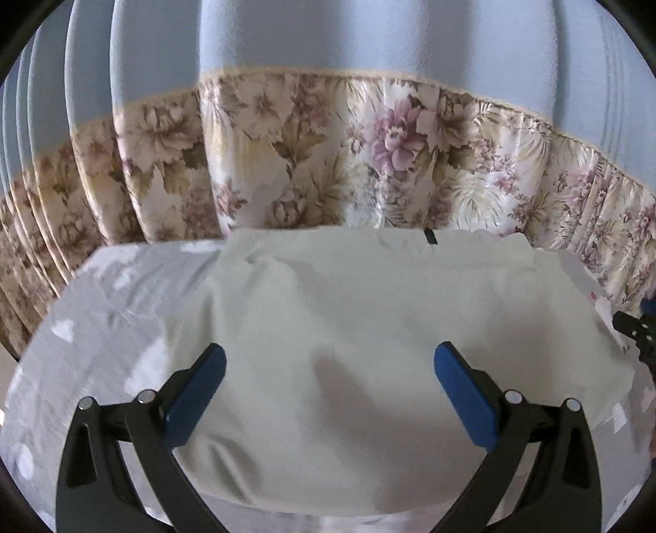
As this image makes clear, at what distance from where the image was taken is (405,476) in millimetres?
119

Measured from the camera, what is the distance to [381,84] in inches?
11.28

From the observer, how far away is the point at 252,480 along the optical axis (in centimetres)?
12.4

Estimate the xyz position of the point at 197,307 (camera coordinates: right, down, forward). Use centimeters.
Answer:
(-12.6, 3.7, 21.8)

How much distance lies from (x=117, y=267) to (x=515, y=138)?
2.358 feet

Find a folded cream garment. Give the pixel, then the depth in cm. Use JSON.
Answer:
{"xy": [369, 349], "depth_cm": 18.8}

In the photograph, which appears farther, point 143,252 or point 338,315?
point 143,252

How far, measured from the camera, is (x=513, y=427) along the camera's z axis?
1.94 inches

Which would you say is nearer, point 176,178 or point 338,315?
point 338,315

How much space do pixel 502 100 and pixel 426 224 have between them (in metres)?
0.304

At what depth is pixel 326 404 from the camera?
0.165m

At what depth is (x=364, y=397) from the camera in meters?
0.165

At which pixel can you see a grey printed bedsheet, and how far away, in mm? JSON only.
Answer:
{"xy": [123, 320], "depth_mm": 231}

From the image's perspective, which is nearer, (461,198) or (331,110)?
(331,110)

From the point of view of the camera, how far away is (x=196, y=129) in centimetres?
35.2

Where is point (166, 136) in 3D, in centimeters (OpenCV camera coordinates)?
(-27.6, -22.7, 32.0)

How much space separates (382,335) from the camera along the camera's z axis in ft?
0.639

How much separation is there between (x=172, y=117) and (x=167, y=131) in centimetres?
2.7

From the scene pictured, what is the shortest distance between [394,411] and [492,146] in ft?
1.496
